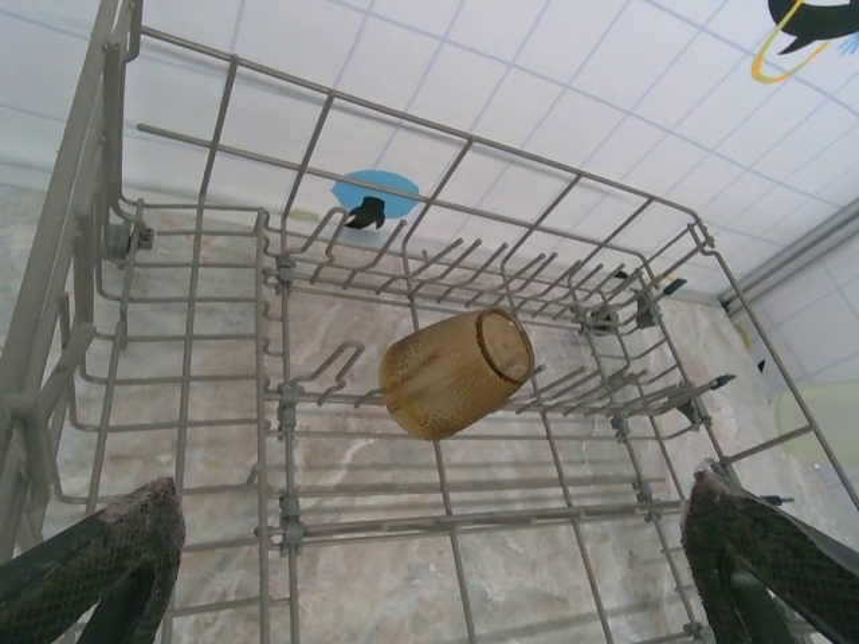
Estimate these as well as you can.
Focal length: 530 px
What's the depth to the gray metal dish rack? 370 mm
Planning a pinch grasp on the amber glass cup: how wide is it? 63 mm
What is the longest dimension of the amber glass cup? 98 mm
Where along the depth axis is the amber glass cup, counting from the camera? 310 mm
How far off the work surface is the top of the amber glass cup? 147 mm
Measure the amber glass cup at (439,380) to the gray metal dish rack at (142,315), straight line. 221 mm
